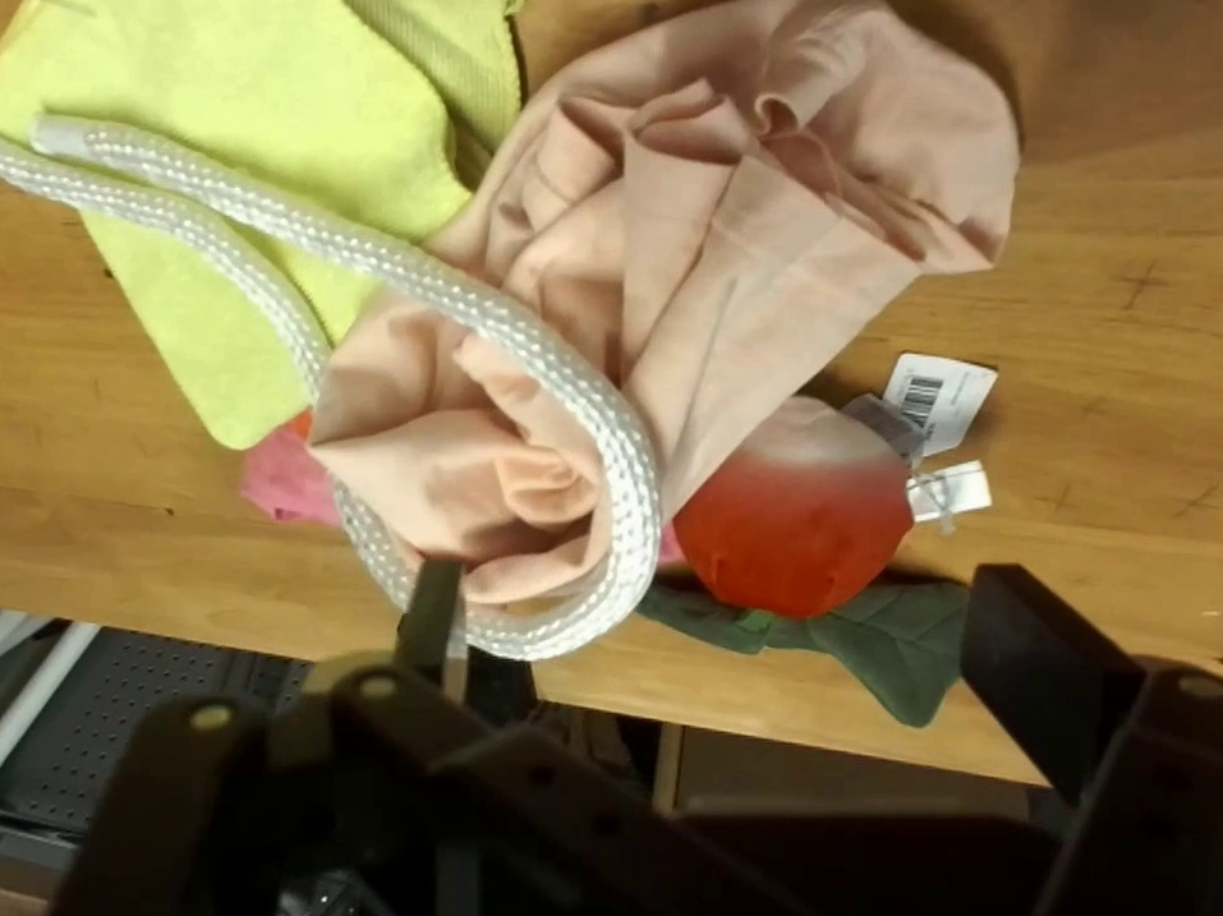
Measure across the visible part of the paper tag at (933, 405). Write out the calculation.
True span ~ 3.5 cm
Endpoints: (888, 383), (971, 425)
Span in the image = sqrt((971 - 888)**2 + (425 - 383)**2) = 93 px
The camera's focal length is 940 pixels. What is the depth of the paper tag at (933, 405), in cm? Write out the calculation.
Distance from the camera = focal length * true span / span in the image = 940 * 3.5 / 93 = 35.4 cm
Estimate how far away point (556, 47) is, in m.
0.274
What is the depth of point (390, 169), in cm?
28.4
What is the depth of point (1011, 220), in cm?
28.1
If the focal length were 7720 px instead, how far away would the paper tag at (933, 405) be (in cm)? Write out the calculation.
Distance from the camera = focal length * true span / span in the image = 7720 * 3.5 / 93 = 290.5 cm
